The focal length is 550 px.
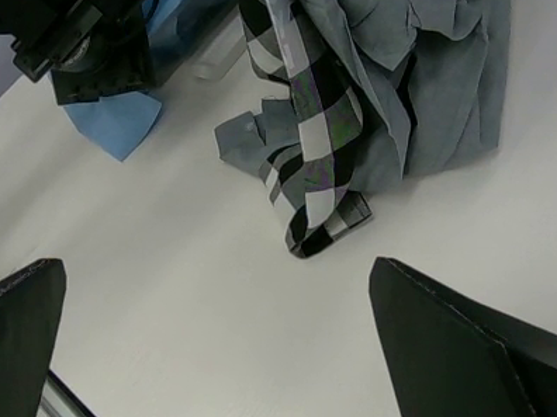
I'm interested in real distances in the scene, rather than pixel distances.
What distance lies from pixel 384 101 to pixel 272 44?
10.6cm

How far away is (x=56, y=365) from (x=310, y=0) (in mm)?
411

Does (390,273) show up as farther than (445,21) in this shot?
No

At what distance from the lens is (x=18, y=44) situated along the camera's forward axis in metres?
0.425

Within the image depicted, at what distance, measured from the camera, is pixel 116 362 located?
50.9cm

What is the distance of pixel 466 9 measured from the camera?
44.5 centimetres

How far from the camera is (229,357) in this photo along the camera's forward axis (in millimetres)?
484

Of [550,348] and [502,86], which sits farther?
[502,86]

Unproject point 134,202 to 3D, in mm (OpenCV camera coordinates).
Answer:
(-163, -6, 607)

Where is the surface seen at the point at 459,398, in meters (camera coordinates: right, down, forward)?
(0.032, 0.033, 0.101)

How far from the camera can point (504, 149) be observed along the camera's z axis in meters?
0.520

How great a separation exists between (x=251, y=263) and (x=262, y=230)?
36mm

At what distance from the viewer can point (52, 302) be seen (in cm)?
13.8

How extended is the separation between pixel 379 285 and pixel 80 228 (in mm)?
525

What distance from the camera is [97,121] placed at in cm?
64.9

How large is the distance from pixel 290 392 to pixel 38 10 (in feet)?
1.192

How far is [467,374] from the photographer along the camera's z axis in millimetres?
97

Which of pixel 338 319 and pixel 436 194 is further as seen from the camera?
pixel 436 194

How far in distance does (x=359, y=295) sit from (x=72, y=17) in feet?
1.088

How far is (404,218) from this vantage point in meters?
0.510

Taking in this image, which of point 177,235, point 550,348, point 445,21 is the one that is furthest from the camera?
point 177,235

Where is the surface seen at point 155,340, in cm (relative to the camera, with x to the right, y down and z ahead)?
(-11.6, 12.4, 51.1)

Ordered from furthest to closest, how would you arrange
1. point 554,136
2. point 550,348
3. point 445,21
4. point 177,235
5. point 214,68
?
point 214,68
point 177,235
point 554,136
point 445,21
point 550,348
